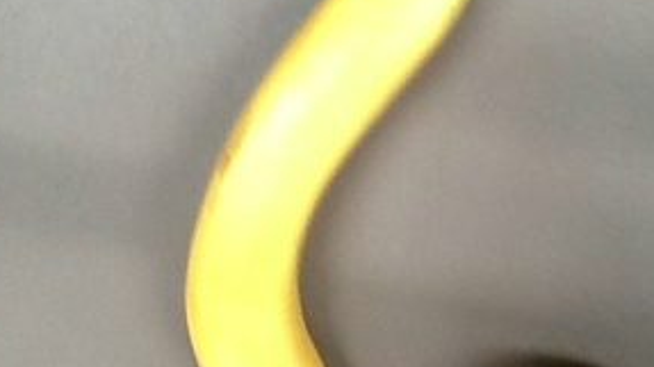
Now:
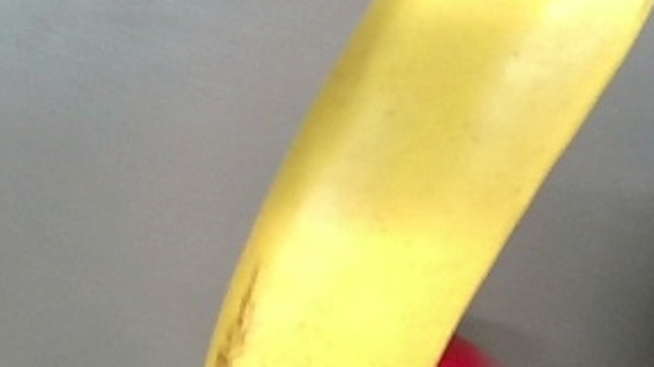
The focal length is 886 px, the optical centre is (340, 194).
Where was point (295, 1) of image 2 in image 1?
[529, 15]
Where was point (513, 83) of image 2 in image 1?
moved
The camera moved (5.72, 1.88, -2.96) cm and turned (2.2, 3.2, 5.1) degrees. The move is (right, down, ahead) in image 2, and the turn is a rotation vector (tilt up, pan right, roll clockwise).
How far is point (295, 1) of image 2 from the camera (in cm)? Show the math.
Match in image 1: (529, 15)
Lens distortion: small
Corrected for the turn = (529, 15) rotated by (-2.2, -3.2, -5.1) degrees = (462, 38)
Parallax in x = 462 − 295 = 167 px
Pixels from centre = 462 − 340 = 122 px
Depth = (focal length × move right − pixels from centre × move ahead) ÷ parallax = (886 × 5.72 − 122 × (-2.96)) ÷ 167 = (5067.92 − (-361.12)) ÷ 167 = 5429.04 ÷ 167 = 32.5 cm
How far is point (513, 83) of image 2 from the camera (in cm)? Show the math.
Match in image 1: it moved, so can't triangulate
Depth by eye ≈ 11.8 cm
